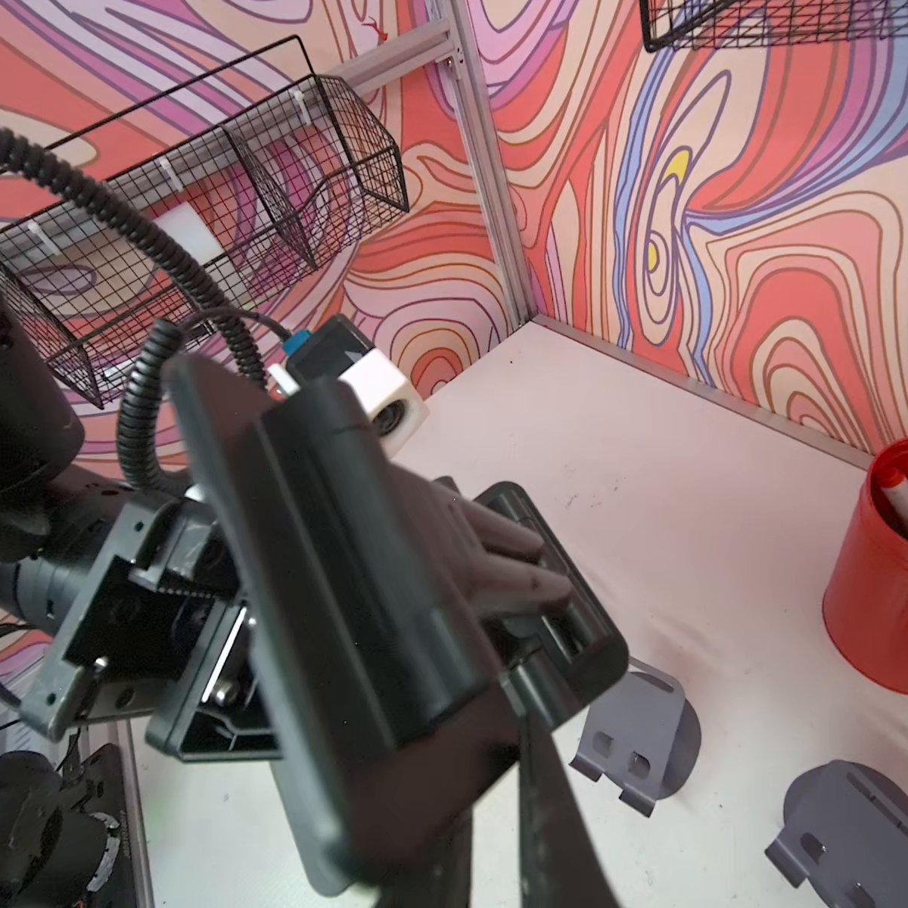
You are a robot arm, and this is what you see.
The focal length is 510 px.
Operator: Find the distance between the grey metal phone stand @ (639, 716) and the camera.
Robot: 14.1 inches
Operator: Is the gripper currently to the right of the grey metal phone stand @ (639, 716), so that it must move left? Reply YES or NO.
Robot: NO
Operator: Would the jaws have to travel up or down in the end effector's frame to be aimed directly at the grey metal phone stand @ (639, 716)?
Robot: down
